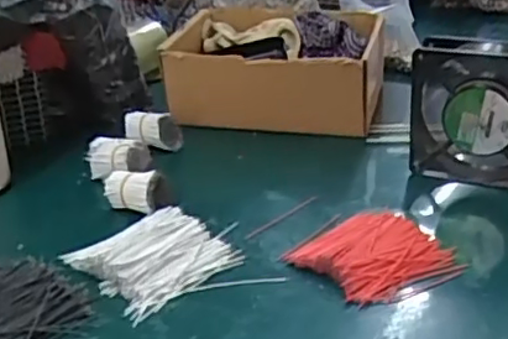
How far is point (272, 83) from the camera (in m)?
0.736
